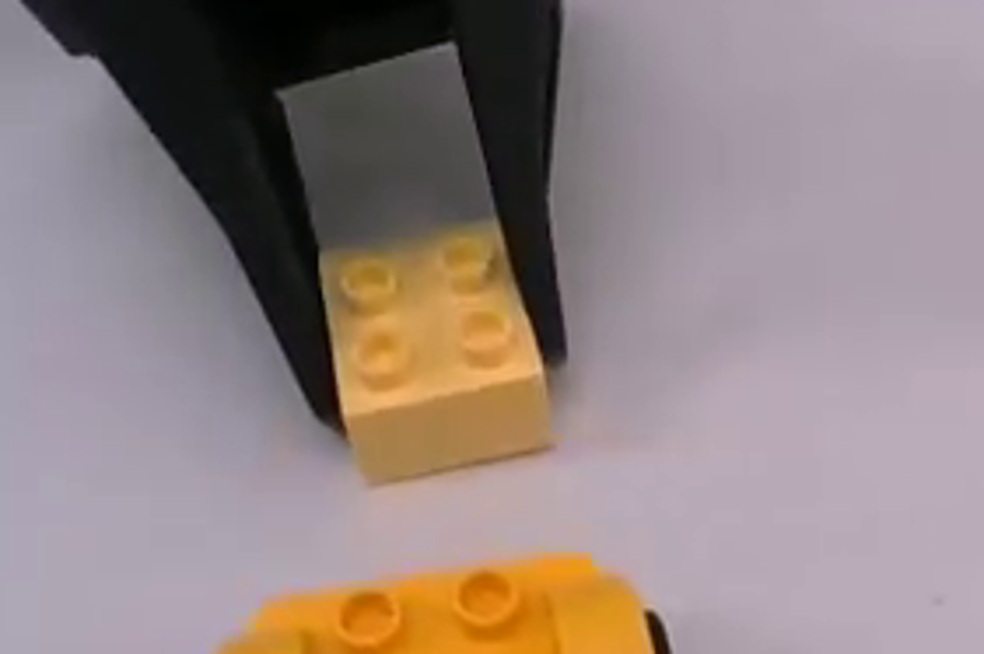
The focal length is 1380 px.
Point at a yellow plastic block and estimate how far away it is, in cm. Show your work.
Position in the image: (439, 368)
Edge pixels: (414, 243), (457, 466)
Apparent span = sqrt((457 - 414)^2 + (466 - 243)^2) = 227 px
Actual span ≈ 3.8 cm
Depth = focal length * actual span / apparent span = 1380 * 3.8 / 227 = 23.1 cm
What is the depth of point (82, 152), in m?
0.278
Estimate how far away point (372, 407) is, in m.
0.214
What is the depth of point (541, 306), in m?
0.220
